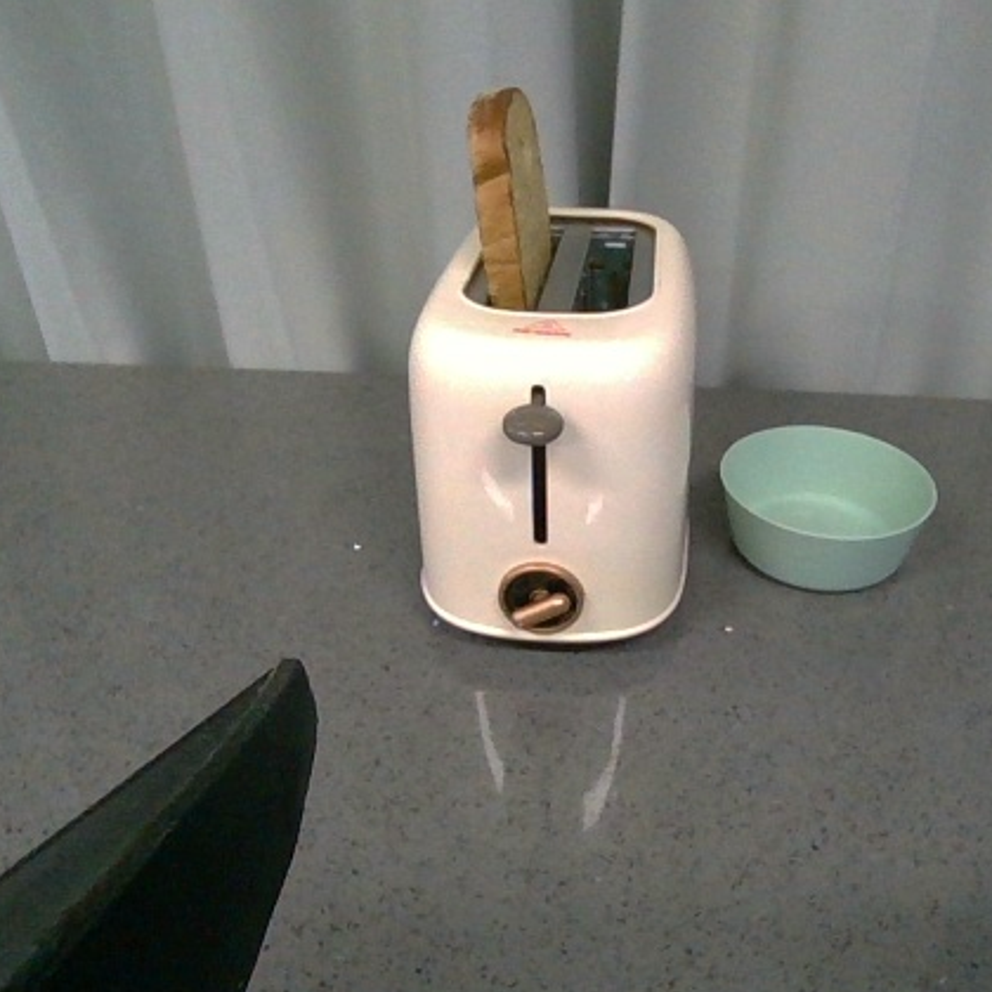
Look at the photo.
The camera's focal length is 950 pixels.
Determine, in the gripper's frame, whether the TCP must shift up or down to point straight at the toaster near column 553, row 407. Down
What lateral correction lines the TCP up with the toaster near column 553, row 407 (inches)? Left 1.0 inches
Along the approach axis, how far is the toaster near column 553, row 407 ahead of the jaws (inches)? ~11.0 inches
